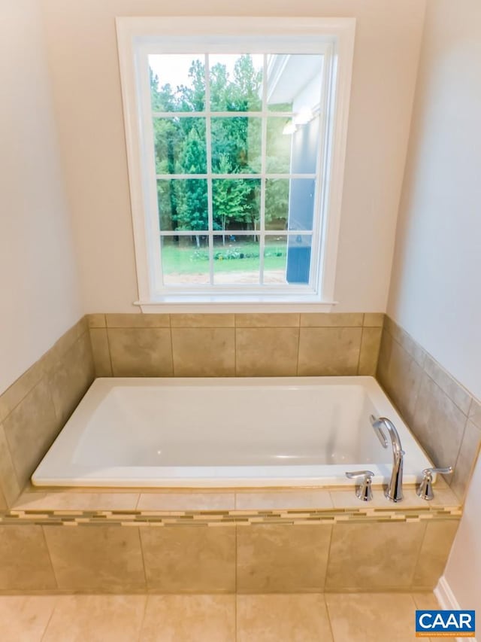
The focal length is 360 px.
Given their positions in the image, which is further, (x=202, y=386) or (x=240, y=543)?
(x=202, y=386)

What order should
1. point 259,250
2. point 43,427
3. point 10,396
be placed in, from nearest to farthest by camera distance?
point 10,396 → point 43,427 → point 259,250

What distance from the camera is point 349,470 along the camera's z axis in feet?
4.72

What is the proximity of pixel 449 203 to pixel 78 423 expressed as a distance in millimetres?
1835

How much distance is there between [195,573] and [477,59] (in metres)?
2.11

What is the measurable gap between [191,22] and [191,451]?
2045 millimetres

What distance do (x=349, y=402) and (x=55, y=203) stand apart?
5.81ft

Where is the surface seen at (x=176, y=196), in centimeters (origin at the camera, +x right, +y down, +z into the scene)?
(-33, -66, 190)

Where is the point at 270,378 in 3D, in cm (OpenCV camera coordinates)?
(17, 33, 206)

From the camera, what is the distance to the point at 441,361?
1.45 metres

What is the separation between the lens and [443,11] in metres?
1.40

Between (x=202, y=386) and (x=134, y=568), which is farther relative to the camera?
(x=202, y=386)

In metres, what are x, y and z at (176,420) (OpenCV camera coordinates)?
(-0.36, 0.55, 2.00)

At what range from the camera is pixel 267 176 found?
186 centimetres

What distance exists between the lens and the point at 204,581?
1437mm

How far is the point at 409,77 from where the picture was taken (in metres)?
1.61

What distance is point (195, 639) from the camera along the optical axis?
1.32 metres

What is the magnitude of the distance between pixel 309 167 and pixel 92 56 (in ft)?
3.61

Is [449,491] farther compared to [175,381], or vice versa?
[175,381]

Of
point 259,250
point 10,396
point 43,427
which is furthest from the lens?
point 259,250

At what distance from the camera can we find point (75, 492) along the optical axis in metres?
1.39

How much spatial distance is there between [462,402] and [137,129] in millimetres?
1772

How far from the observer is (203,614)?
139cm
